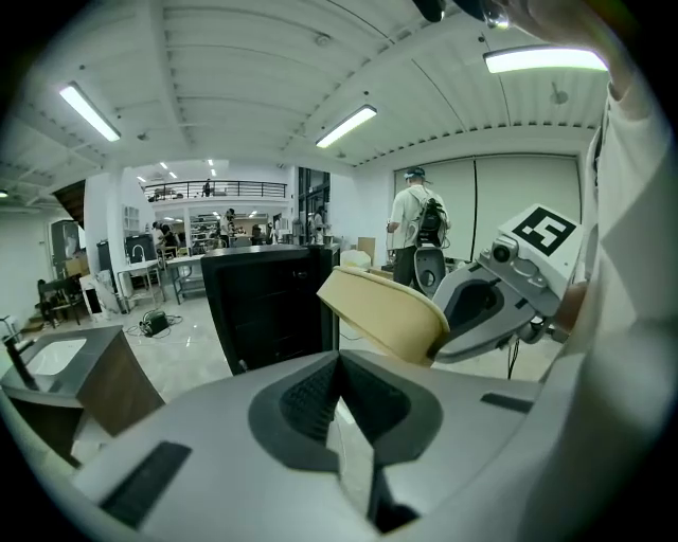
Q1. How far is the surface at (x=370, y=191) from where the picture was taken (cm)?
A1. That's 355.2 cm.

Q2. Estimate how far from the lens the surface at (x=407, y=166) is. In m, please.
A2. That's 2.752 m.

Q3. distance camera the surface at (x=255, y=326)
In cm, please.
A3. Somewhere near 59.9 cm.

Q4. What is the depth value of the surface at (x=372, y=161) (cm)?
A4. Depth: 331.4 cm.

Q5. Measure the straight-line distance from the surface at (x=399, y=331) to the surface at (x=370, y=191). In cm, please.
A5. 402.6 cm or so.

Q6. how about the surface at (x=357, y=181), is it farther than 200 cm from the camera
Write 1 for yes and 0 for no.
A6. 1

